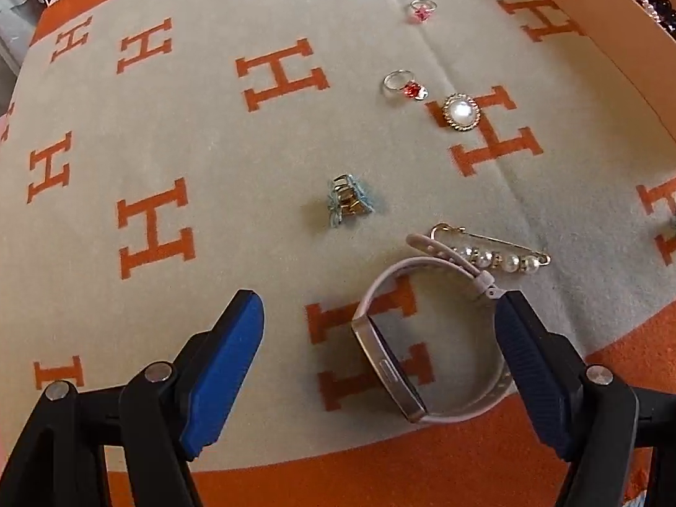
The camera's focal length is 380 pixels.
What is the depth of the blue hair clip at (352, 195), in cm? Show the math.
True span ~ 1.8 cm
Opposite edges: (327, 205), (366, 190)
Span in the image = sqrt((366 - 327)**2 + (205 - 190)**2) = 42 px
Distance = focal length * true span / span in the image = 380 * 1.8 / 42 = 16.3 cm
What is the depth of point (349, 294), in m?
0.15
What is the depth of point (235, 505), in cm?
11.5
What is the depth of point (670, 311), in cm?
13.9
